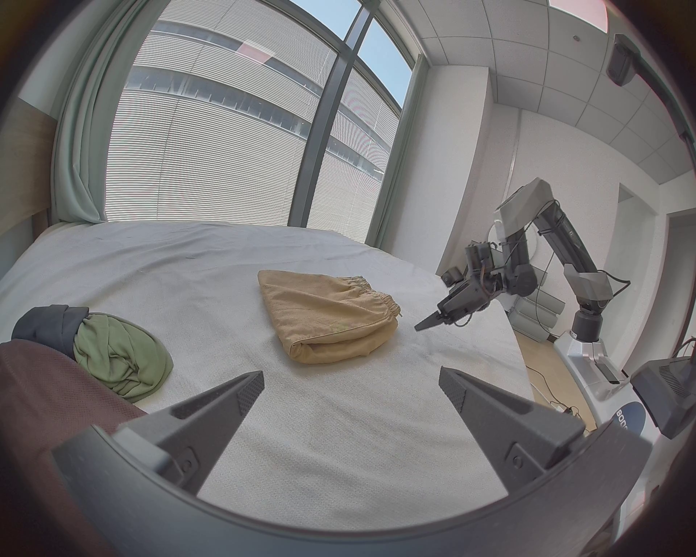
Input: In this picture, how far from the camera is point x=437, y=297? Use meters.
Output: 0.663 meters.
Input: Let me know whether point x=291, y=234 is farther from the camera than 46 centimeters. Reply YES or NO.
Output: YES.
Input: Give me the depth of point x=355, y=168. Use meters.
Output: 1.655 meters.
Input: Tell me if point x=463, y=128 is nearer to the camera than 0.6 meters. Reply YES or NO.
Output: NO.
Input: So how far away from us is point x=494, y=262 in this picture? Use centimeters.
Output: 32.4 centimeters.
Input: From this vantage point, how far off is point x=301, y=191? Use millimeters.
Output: 1387 millimeters.
